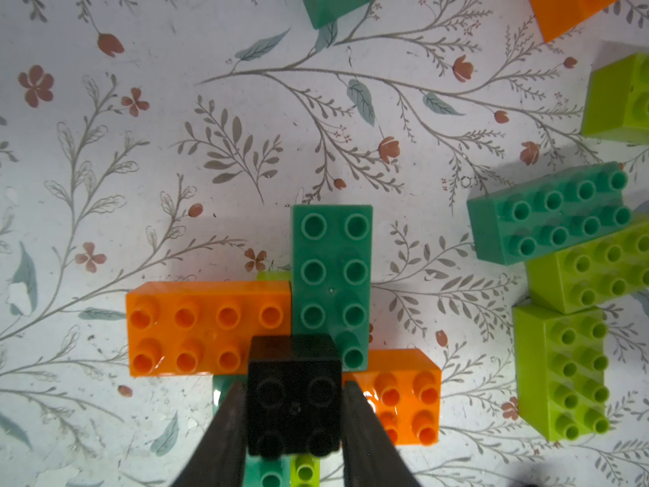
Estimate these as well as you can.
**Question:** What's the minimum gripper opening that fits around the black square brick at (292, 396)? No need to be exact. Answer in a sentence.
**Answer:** I'd say 30 mm.

